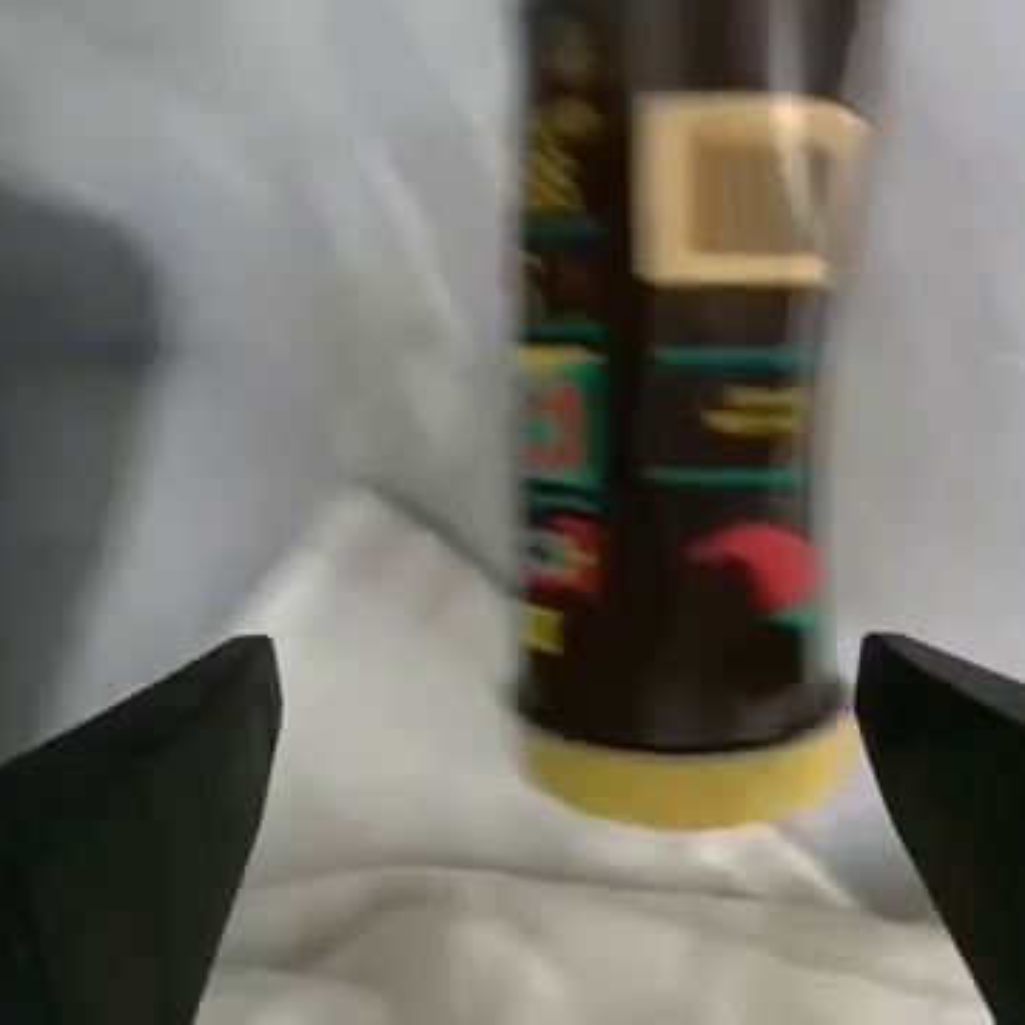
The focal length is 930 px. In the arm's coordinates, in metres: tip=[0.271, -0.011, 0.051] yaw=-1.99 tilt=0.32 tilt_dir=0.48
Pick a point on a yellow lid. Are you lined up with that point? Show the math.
Yellow lid: at (664, 792)
Going straight down, the gripper lands at: (631, 565)
Offset right in the picture ≈ 0.009 m
Offset up in the picture ≈ -0.019 m
Picture right, in the arm's axes = (cos(yaw), sin(yaw)) = (cos(-1.99), sin(-1.99)) = (-0.407, -0.913)
Picture up, in the arm's axes = (-sin(yaw), cos(yaw)) = (0.913, -0.407)
Move = offset right × picture right + offset up × picture up = 0.009 × (-0.407, -0.913) + (-0.019) × (0.913, -0.407) = (-0.021, 0.000) m
Target = tip + move = (0.271, -0.011) + (-0.021, 0.000) = (0.250, -0.011) m
Distance to move = √((-0.021)² + 0.000²) = 0.021 m
Lined up (within 0.02 m)? 0.021 ≥ 0.02, so no
